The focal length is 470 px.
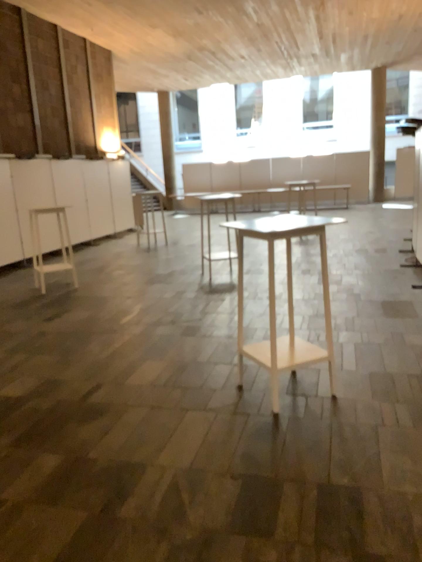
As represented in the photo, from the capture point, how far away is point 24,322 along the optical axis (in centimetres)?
489

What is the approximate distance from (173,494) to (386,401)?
1582 millimetres

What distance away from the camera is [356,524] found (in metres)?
2.03

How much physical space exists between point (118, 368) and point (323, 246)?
1.94m

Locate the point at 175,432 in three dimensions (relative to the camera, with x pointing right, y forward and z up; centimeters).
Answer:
(-20, 284, -94)

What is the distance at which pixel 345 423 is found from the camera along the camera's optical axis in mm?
2863

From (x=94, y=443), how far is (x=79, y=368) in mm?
1233

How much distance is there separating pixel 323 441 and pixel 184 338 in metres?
1.94

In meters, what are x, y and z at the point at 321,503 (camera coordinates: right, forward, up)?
(0.51, 2.17, -1.04)

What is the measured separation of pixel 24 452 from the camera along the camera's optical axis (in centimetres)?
274

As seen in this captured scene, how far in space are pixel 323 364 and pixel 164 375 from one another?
1.22 m

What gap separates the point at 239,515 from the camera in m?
2.10

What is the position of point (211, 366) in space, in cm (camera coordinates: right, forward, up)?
(1, 377, -73)

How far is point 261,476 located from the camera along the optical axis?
2.39 meters

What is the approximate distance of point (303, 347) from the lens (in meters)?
3.45

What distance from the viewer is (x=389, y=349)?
4035 millimetres

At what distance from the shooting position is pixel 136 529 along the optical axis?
2.06m

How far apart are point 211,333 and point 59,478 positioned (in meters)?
2.17
